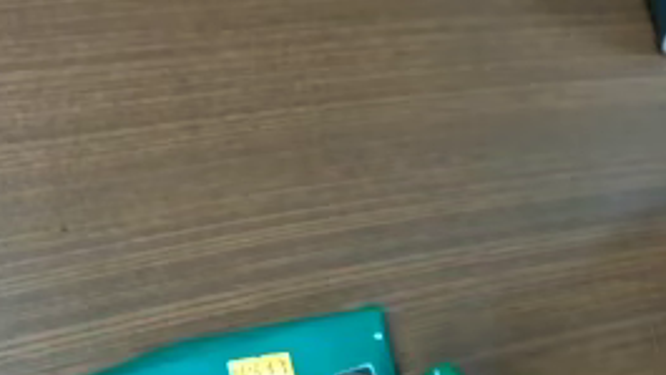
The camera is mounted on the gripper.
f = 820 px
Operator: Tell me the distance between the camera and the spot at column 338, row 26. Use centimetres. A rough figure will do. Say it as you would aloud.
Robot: Thirty-four centimetres.
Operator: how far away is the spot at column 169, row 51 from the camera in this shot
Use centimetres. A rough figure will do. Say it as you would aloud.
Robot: Thirty-two centimetres.
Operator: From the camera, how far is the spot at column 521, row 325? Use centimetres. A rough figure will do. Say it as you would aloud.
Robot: Thirty-two centimetres.
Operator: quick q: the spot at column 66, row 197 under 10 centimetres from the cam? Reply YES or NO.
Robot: NO.
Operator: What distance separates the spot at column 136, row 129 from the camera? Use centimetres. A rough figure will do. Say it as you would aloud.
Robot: Thirty centimetres.
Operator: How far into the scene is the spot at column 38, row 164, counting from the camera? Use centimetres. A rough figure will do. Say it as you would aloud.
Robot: Twenty-nine centimetres.
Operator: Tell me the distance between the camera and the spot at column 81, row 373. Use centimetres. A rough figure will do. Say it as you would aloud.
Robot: Twenty-seven centimetres.
